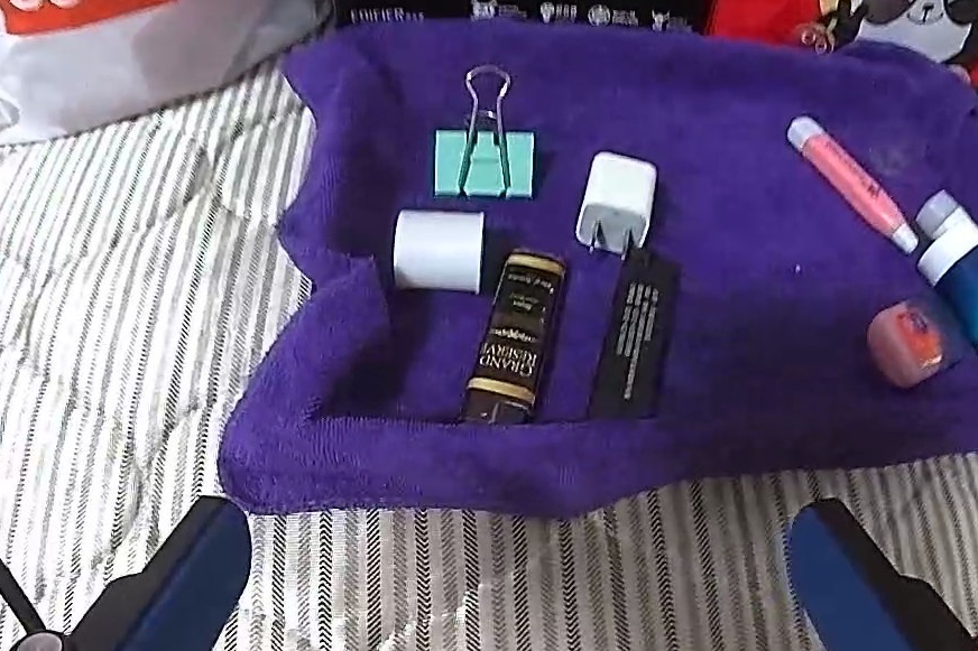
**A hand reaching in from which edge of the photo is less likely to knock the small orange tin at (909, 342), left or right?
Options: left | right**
left

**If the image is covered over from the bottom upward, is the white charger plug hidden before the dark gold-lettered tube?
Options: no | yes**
no

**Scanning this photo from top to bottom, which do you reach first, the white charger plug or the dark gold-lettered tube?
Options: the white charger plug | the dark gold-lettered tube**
the white charger plug

